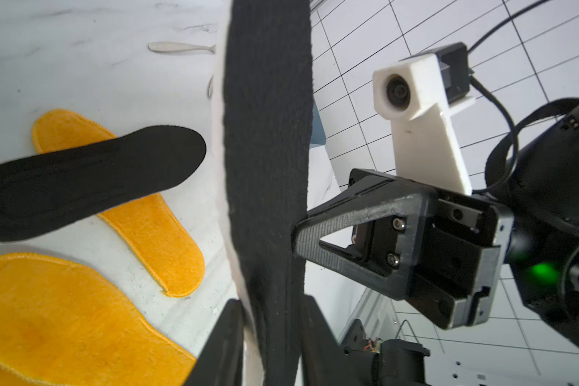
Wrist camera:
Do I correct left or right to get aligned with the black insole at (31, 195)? left
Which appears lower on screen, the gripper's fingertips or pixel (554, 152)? the gripper's fingertips
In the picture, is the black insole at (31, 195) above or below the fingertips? above
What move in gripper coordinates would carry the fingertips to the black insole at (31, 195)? left: 20.2 centimeters, then down: 3.0 centimeters, then forward: 11.8 centimeters
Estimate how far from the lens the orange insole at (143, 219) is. 28.7 centimeters
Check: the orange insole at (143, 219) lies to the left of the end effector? yep
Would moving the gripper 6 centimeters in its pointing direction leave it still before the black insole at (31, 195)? yep
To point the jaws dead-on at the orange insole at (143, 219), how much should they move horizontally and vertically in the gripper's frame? left: 14.0 centimeters, then down: 9.3 centimeters
